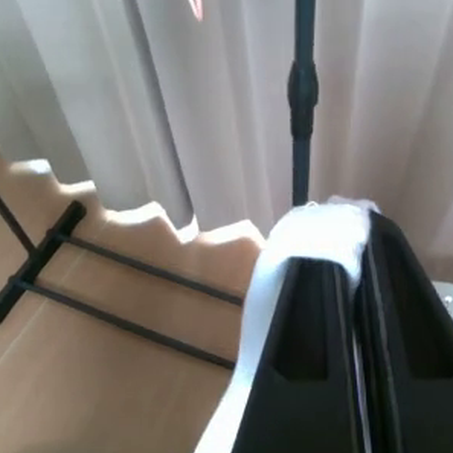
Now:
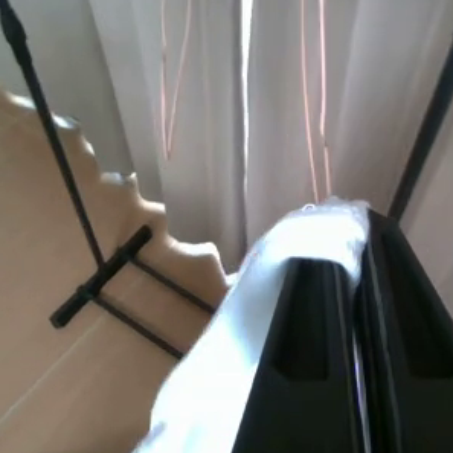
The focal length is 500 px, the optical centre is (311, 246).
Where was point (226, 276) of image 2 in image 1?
[178, 233]
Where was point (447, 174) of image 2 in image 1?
[373, 18]
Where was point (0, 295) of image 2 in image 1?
out of view
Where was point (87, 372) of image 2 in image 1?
[35, 366]
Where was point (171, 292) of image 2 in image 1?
[116, 264]
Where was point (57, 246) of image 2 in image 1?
out of view
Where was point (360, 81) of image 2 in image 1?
out of view
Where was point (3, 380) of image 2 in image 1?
out of view
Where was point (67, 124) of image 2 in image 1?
out of view
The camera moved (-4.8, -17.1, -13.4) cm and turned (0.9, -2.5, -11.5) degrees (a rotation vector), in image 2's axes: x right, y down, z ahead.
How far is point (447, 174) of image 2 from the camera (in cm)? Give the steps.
Same point in image 1: (373, 18)
Lens distortion: small
Corrected for the turn = (373, 18) rotated by (-0.9, 2.5, 11.5) degrees = (438, 45)
Parallax in y = 45 - 174 = -129 px
Pixels from centre = 45 - 246 = -201 px
Depth = (focal length × move down - pixels from centre × move ahead) / parallax = (500 × (-17.1) - (-201) × (-13.4)) / (-129) = (-8550 - 2693.4) / (-129) = -11243.4 / (-129) = 87.2 cm
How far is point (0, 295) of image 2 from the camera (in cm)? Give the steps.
Same point in image 1: out of view, so can't triangulate
Depth ≈ 144.5 cm
